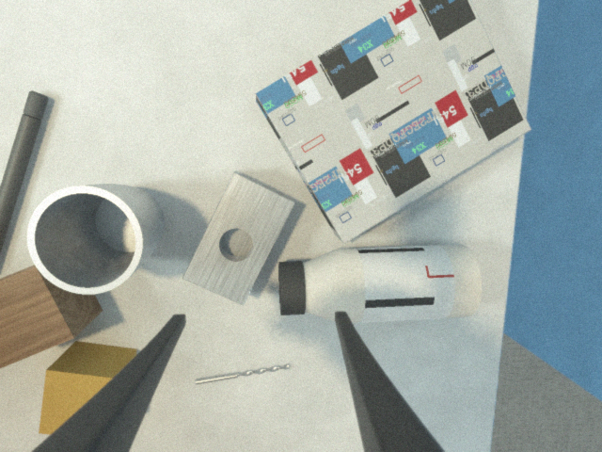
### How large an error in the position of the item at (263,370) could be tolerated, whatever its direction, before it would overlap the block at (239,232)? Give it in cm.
5

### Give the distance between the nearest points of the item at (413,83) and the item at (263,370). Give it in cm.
9

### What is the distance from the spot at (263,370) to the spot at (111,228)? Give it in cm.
12

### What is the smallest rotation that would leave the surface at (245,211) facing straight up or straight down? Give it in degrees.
0

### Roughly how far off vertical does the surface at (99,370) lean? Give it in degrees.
0

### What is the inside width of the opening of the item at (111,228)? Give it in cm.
4

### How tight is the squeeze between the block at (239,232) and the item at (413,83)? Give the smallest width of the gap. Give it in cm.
1

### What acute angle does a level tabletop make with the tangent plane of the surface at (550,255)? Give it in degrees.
90

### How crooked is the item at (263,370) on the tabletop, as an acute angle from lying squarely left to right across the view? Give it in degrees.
7

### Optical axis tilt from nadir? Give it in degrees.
10

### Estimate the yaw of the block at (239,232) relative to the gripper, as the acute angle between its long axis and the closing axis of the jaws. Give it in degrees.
63

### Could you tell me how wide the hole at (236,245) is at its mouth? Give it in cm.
2

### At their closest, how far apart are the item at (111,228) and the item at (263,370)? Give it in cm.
8

